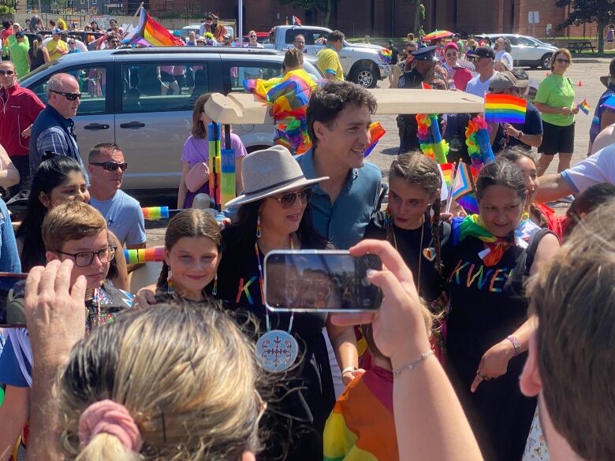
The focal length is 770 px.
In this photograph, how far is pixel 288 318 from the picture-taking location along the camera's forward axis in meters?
2.99

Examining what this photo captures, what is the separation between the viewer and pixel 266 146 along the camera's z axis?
856 centimetres

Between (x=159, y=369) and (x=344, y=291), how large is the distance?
84 centimetres

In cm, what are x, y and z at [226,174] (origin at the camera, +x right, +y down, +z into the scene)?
(-51, -35, 483)

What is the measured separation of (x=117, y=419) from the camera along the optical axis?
1241 millimetres

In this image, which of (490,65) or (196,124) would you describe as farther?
(490,65)

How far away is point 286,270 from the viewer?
2.26 meters

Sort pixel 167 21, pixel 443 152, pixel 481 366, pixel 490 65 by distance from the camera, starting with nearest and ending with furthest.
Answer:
pixel 481 366 → pixel 443 152 → pixel 490 65 → pixel 167 21

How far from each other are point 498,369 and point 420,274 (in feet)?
1.91

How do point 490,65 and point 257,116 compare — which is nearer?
point 257,116

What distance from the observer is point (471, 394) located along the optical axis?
11.1 feet

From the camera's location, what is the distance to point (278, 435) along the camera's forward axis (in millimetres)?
2898

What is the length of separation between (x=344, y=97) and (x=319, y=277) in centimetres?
183

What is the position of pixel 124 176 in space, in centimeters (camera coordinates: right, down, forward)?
(-206, -61, 867)

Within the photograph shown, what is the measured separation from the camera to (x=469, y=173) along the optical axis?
4.46m

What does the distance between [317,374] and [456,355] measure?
0.73 meters

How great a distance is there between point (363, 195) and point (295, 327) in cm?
99

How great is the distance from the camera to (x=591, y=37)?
51.8 metres

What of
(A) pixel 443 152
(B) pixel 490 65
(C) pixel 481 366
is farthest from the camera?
(B) pixel 490 65

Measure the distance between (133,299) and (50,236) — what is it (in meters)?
0.50

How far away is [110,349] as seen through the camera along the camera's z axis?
53.0 inches

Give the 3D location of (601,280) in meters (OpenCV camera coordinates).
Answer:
(0.45, 0.08, 1.17)

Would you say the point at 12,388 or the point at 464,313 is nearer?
the point at 12,388
